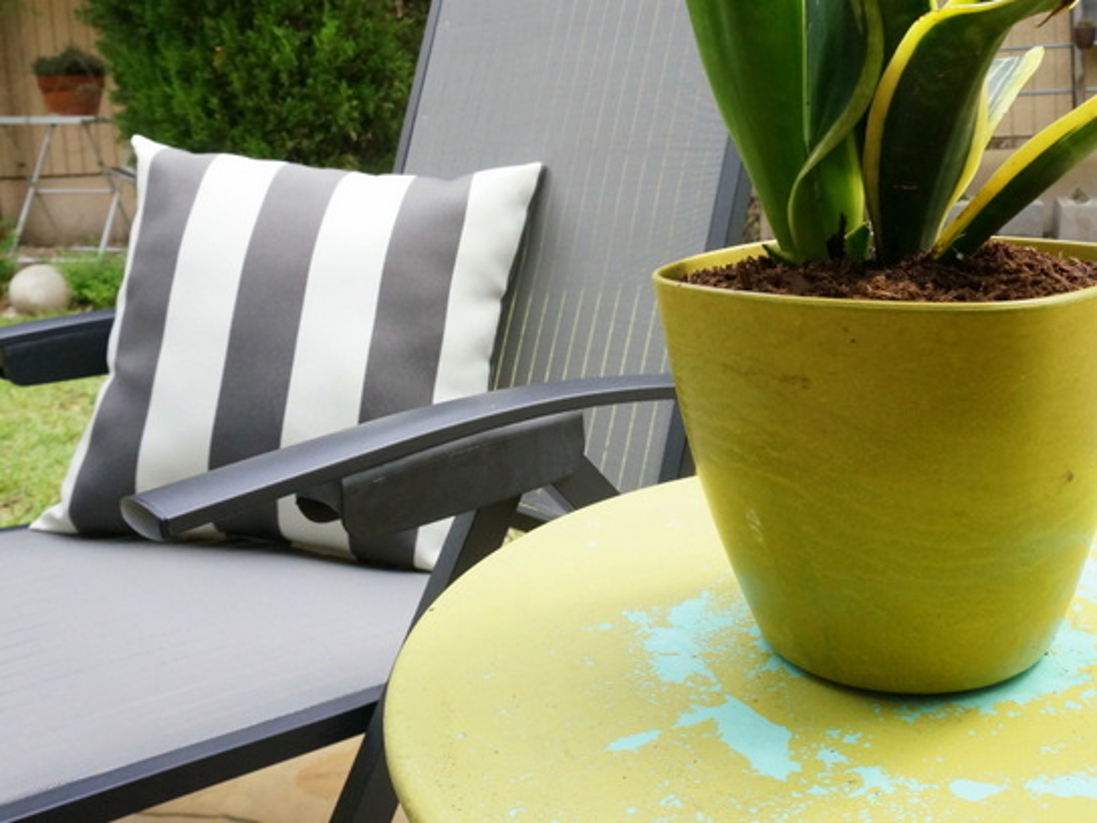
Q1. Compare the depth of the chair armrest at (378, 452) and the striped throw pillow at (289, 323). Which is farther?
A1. I'd go with the striped throw pillow.

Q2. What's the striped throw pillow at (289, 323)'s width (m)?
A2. About 0.476 m, judging by the image.

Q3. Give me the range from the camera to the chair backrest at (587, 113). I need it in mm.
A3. About 1891 mm from the camera.

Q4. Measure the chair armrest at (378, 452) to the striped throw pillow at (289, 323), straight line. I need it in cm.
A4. My estimate is 54.6 cm.

